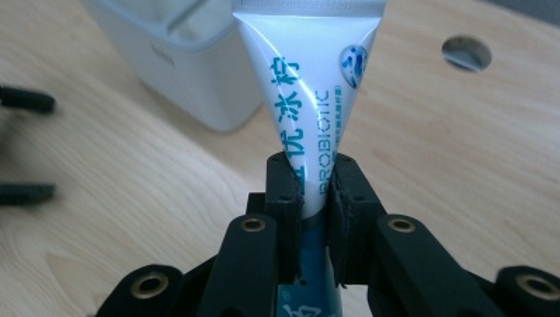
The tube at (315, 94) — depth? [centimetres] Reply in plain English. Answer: The distance from the camera to the tube at (315, 94) is 8.1 centimetres.
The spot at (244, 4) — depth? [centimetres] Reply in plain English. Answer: The distance from the camera to the spot at (244, 4) is 7.6 centimetres.
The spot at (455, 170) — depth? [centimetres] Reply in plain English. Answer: The distance from the camera to the spot at (455, 170) is 26.2 centimetres.
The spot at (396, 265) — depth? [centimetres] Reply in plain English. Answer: The distance from the camera to the spot at (396, 265) is 6.0 centimetres.
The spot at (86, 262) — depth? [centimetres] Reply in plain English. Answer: The distance from the camera to the spot at (86, 262) is 24.4 centimetres.
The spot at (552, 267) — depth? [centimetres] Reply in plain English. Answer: The distance from the camera to the spot at (552, 267) is 22.7 centimetres.
